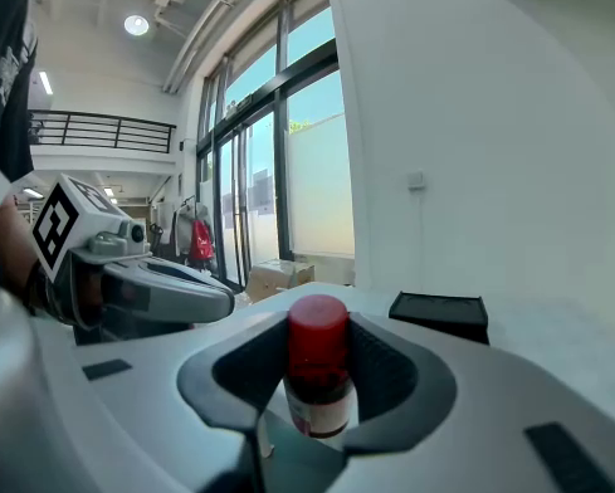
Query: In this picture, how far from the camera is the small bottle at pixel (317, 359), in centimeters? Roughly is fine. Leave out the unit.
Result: 9
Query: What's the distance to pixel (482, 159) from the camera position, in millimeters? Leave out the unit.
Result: 594
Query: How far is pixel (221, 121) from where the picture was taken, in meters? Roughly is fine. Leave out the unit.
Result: 2.47
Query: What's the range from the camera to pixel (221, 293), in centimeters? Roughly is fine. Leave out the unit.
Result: 14
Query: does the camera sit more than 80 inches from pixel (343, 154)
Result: nope
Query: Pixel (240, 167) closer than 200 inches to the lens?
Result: yep
